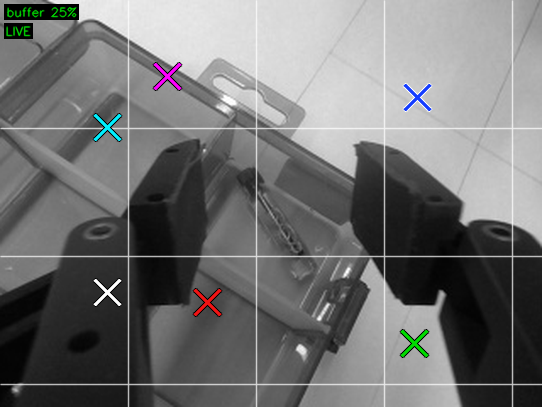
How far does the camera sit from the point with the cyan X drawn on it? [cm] 16.1
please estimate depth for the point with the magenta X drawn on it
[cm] 13.4
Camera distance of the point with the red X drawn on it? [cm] 14.7
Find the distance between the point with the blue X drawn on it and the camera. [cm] 20.0
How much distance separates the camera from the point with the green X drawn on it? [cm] 15.9
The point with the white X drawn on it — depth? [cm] 5.9
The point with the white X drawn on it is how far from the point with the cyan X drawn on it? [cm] 12.2
